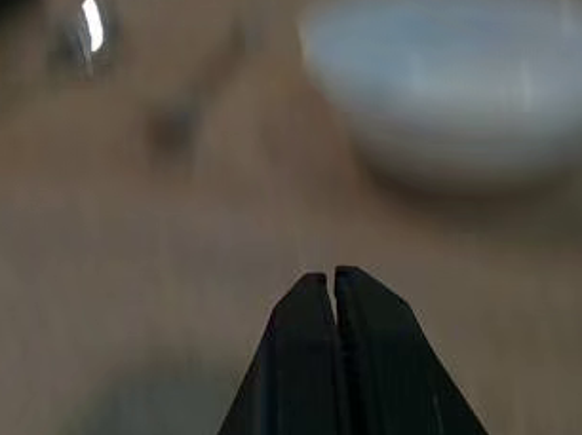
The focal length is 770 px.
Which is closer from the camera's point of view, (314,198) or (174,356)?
(174,356)

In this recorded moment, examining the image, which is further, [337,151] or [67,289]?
[337,151]

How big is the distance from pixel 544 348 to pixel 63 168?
0.22 metres

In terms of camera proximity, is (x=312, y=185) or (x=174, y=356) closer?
(x=174, y=356)

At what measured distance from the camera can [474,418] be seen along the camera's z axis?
0.262ft

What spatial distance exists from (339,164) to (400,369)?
27.3 centimetres

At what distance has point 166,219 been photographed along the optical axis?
0.32 meters

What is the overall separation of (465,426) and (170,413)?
16.9cm

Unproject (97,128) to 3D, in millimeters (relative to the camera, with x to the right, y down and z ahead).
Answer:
(-96, -44, 381)

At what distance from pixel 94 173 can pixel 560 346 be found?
205 millimetres

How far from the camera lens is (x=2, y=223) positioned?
12.44 inches

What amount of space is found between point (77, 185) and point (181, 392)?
133mm

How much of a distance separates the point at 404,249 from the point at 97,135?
0.16 m

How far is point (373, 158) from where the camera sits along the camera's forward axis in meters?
0.35

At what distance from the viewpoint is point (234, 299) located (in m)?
0.28

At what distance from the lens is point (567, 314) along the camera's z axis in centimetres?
27.1

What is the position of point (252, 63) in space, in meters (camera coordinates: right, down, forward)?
(-0.022, -0.087, 0.439)

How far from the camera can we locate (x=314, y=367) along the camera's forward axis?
0.08 metres

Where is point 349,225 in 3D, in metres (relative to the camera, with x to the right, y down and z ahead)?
(0.023, 0.003, 0.313)

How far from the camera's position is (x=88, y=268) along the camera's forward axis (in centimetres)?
29.1

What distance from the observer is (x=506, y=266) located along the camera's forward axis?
11.47 inches
